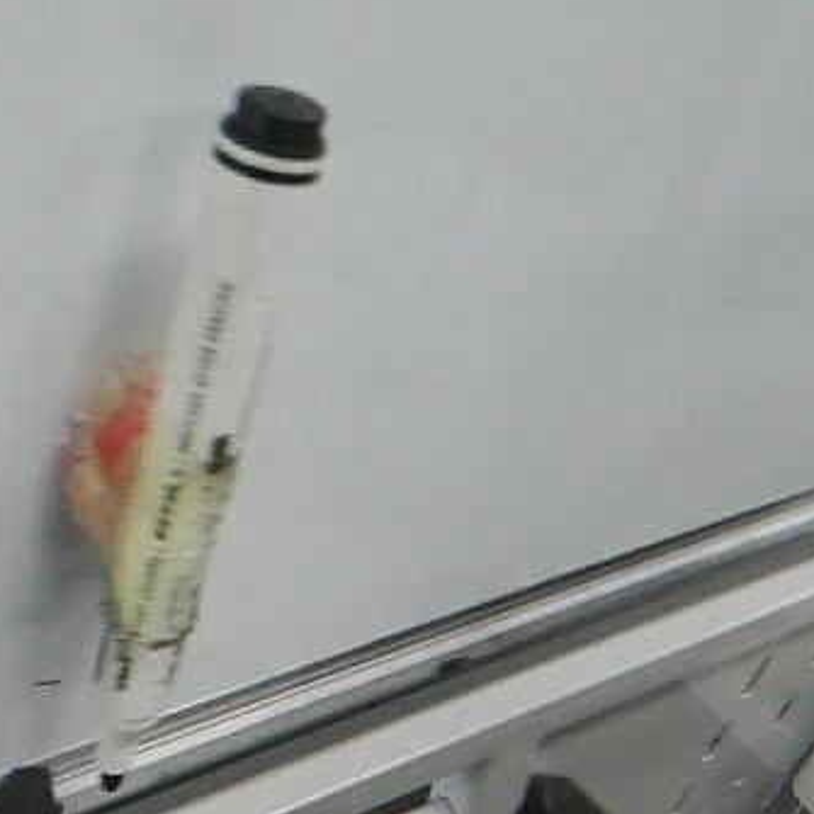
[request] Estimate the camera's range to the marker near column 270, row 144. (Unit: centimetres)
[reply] 15.8 cm
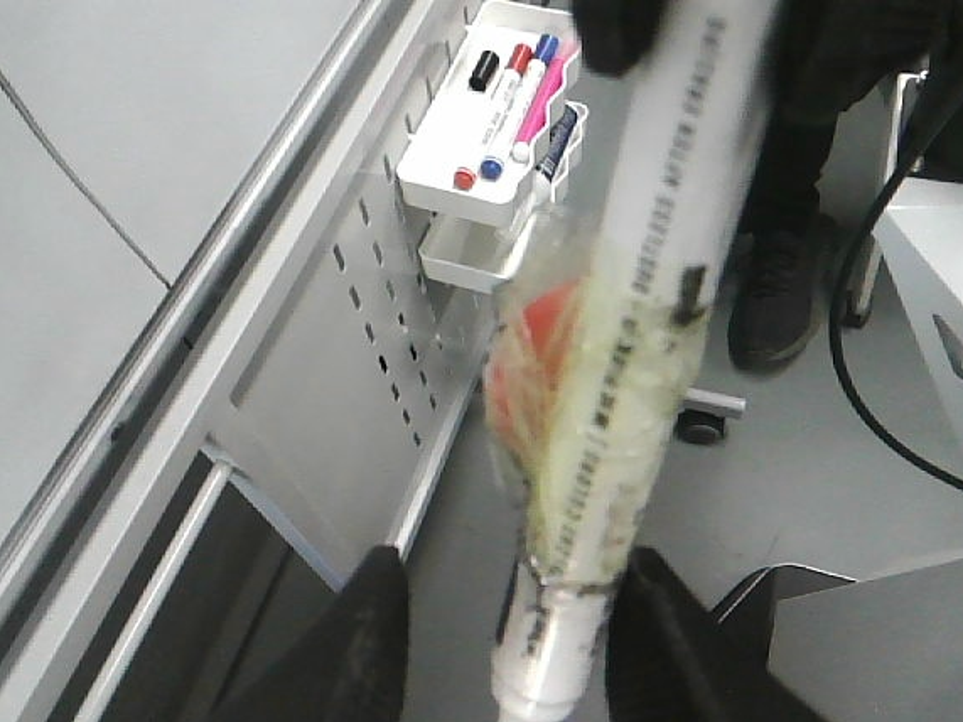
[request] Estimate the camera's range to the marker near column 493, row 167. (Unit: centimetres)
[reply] 58.8 cm
